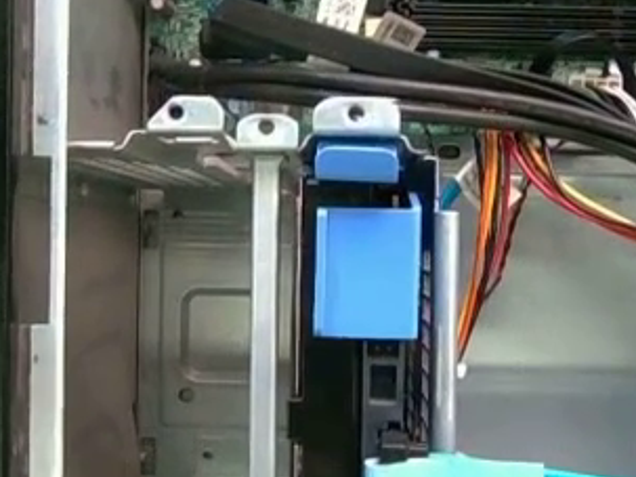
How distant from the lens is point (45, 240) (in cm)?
16.0

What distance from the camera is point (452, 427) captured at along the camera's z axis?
17.7cm

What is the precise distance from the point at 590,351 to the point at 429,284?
167 mm

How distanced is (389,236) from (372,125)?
2.2 cm

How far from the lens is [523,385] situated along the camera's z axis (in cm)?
32.1

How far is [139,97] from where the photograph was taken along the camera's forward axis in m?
0.31

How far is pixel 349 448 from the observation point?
172mm

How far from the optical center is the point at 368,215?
16.7 cm

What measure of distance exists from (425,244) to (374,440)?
0.139ft

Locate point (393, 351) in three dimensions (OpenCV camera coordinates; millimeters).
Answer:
(16, 23, 171)

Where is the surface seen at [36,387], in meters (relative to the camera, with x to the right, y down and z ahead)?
(-0.054, 0.029, 0.159)

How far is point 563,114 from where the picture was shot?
0.793ft

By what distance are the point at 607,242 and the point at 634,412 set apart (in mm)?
67

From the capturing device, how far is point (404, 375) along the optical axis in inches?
6.79

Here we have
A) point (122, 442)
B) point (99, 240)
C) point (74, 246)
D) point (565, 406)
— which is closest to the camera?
point (74, 246)

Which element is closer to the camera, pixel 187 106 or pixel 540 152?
pixel 187 106

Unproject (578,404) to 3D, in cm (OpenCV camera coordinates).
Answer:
(10.2, 6.5, 32.0)

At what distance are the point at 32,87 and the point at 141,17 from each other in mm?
159

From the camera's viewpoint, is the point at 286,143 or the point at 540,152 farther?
the point at 540,152

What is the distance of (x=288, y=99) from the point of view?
0.24 metres

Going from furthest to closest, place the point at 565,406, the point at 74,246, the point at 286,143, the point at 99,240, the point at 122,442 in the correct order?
1. the point at 565,406
2. the point at 122,442
3. the point at 99,240
4. the point at 74,246
5. the point at 286,143

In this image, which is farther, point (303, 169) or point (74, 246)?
point (74, 246)

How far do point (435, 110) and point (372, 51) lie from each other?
0.081ft
